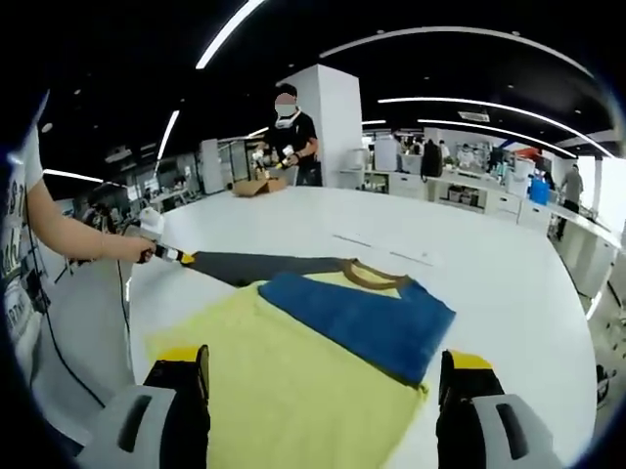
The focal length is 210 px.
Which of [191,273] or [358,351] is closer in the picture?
[358,351]

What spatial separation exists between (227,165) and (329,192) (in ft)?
16.273

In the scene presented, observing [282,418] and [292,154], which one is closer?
[282,418]

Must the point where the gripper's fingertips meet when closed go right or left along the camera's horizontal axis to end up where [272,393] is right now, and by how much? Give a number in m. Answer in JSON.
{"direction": "left", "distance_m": 0.066}

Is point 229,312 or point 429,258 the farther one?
point 429,258

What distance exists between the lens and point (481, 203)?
10.302ft

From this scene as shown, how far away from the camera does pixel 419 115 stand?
4.424m

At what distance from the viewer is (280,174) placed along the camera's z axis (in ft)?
5.001

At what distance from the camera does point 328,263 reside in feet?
1.452

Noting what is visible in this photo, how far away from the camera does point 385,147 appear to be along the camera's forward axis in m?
2.044

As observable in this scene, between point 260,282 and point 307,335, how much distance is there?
0.518 feet

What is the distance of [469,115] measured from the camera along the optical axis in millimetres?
3346

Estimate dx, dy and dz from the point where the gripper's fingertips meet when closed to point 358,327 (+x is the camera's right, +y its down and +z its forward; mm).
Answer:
(40, 47, 142)

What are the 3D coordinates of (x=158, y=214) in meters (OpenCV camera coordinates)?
(-0.383, -0.093, 0.372)

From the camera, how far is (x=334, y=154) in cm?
262.7

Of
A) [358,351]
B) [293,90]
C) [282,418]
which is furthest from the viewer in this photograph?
[293,90]

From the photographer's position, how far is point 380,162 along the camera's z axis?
2164mm

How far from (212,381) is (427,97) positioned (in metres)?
5.233

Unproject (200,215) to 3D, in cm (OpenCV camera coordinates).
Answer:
(-67.5, -21.5, 100.0)

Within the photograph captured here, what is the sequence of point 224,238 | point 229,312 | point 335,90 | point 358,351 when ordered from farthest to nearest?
point 335,90, point 224,238, point 229,312, point 358,351

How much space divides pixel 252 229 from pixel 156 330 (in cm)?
48.4

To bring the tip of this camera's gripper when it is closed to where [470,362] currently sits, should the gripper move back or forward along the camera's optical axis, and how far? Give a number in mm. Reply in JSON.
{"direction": "back", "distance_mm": 58}

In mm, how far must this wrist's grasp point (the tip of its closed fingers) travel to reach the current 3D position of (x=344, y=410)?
114

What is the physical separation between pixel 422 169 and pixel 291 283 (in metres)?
2.114

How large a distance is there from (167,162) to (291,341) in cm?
578.5

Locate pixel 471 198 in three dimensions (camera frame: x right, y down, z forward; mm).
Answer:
(3096, -1131, 3314)

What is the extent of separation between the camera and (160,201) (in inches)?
144.96
